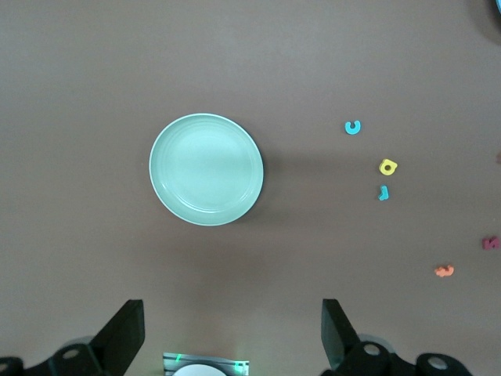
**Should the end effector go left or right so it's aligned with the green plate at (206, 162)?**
Left.

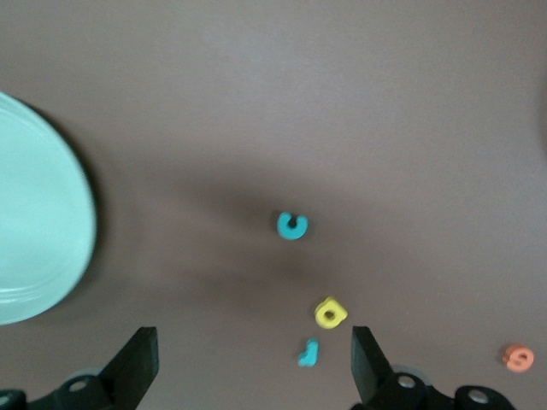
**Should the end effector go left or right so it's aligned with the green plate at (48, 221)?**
Left.

